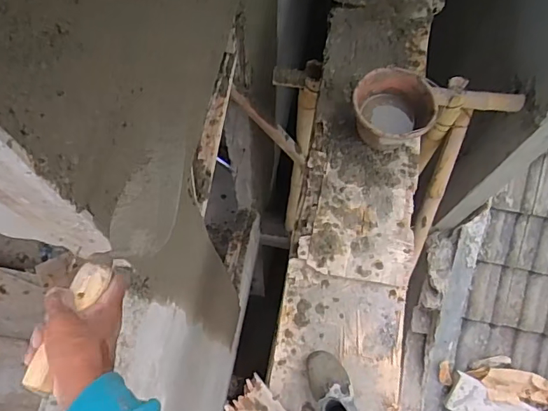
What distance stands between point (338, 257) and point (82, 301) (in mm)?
930

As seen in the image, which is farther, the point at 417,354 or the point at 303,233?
the point at 417,354

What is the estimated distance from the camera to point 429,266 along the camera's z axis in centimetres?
244.4

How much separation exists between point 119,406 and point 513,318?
2.597m

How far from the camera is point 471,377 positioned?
2.486 meters

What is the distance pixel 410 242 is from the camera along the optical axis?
134.2 centimetres

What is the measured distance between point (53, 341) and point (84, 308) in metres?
0.049

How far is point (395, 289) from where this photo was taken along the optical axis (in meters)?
1.308

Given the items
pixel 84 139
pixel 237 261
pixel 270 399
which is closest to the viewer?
pixel 84 139

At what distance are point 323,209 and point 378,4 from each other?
713 millimetres

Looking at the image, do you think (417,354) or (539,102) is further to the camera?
(417,354)

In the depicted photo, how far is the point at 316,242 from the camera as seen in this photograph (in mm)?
1336

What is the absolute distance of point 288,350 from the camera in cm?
129.5

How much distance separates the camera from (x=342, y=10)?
5.150ft

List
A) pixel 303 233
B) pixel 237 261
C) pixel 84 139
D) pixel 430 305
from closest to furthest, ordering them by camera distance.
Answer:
pixel 84 139 → pixel 303 233 → pixel 430 305 → pixel 237 261

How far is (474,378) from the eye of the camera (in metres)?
2.486

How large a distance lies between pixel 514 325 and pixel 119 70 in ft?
8.400

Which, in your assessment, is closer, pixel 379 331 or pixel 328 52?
pixel 379 331

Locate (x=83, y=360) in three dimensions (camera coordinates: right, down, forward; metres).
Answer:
(-0.162, 0.132, 0.412)

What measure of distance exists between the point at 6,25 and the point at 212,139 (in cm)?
113.3

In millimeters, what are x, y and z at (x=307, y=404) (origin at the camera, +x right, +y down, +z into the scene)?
(86, 516, 1244)

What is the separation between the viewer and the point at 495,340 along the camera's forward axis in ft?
8.352

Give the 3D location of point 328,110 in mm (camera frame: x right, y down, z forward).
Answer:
(165, -290, 1457)
